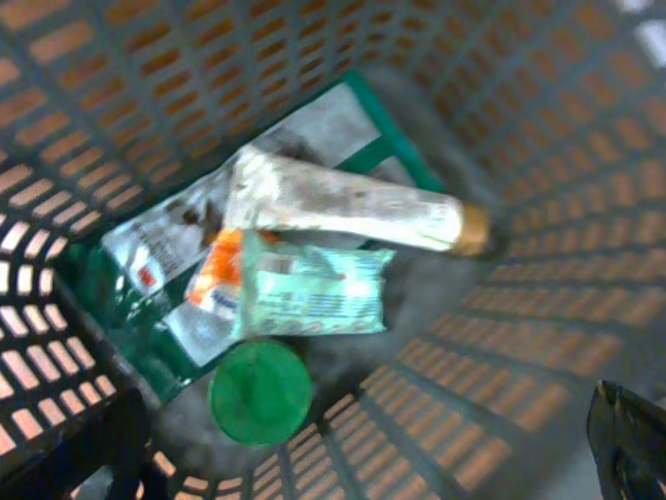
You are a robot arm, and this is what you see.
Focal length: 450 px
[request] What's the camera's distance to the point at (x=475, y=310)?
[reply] 349 millimeters
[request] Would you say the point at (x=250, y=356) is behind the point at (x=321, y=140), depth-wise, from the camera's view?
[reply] no
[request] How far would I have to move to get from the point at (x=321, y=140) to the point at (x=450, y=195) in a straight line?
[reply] 128 millimeters
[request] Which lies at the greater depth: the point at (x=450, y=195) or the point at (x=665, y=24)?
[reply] the point at (x=450, y=195)
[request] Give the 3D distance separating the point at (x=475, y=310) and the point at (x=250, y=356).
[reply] 175 millimeters
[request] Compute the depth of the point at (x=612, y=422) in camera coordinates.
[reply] 80 millimeters
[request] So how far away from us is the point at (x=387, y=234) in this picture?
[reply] 364 millimeters
